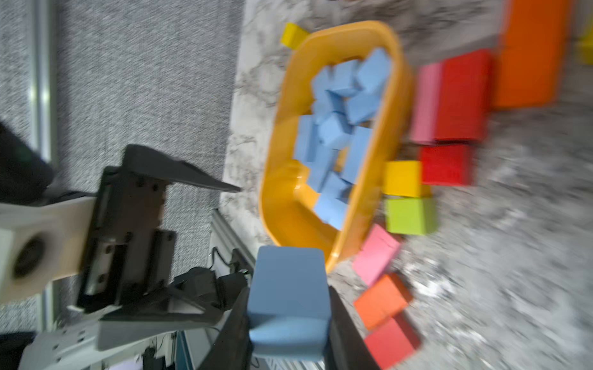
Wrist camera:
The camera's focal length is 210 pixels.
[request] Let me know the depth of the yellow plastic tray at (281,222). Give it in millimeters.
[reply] 334 millimeters
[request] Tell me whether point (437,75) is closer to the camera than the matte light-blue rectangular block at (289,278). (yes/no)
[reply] no
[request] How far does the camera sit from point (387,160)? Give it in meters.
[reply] 0.213 meters
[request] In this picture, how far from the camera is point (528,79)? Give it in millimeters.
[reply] 148 millimeters
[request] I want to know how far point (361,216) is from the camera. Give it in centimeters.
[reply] 21.6 centimeters
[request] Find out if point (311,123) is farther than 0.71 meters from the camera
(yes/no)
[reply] no
